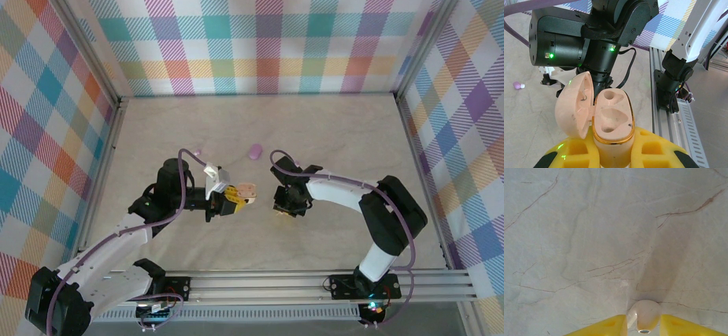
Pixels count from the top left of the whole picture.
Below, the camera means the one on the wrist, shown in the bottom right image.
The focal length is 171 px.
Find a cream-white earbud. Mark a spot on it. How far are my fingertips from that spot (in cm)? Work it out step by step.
Where the fingertips would meet: pixel (642, 323), depth ≈ 9.3 cm
Cream-white earbud: pixel (644, 311), depth ≈ 9.9 cm
Forward = object depth - fingertip depth = 9.9 - 9.3 = 0.6 cm
Right of the fingertips ≈ 0.1 cm
Down from the fingertips ≈ -0.5 cm
Total distance = sqrt(forward^2 + right^2 + down^2) = sqrt(0.6^2 + 0.1^2 + (-0.5)^2) = 0.8 cm
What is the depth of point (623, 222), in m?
0.085
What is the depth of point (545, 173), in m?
0.084
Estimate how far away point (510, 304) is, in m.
0.139
